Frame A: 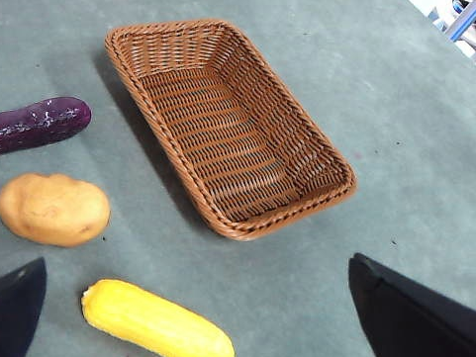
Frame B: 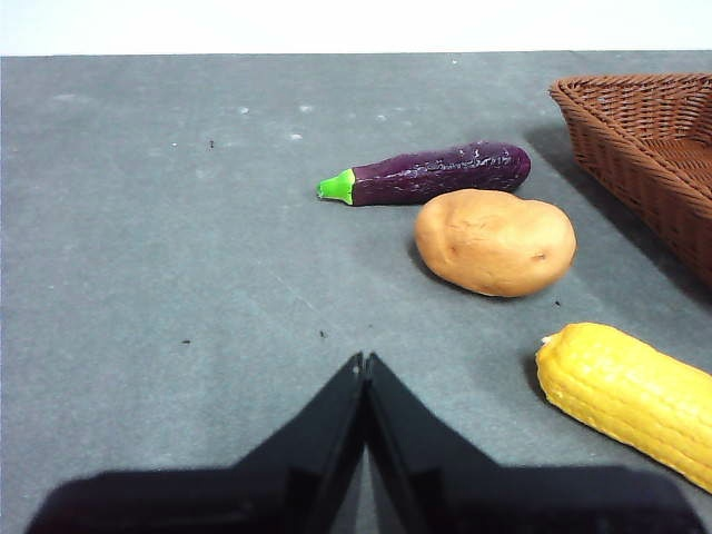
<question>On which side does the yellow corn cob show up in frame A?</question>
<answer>left</answer>
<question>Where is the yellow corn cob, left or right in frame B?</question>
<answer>right</answer>
